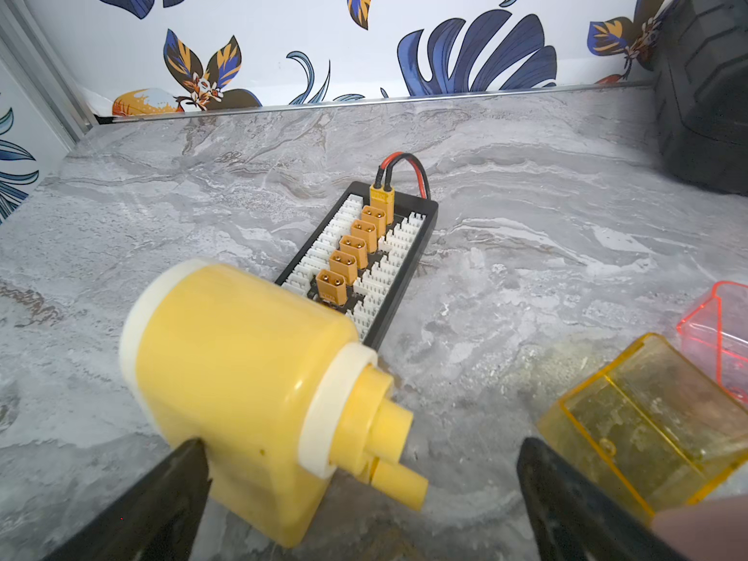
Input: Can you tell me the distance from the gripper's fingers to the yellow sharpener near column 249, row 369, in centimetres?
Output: 4.3
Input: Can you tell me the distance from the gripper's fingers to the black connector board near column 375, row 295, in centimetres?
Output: 9.3
